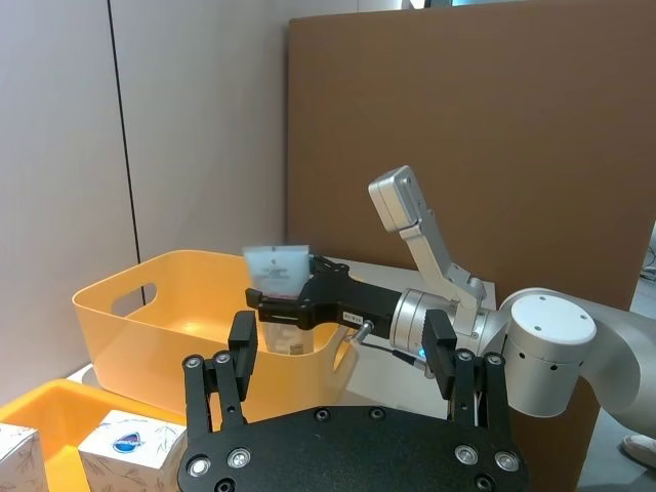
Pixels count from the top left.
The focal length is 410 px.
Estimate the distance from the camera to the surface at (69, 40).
About 435 millimeters.
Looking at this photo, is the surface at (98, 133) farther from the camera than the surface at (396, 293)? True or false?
True.
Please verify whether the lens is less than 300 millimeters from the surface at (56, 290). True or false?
False.
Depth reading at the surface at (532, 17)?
About 675 millimeters.
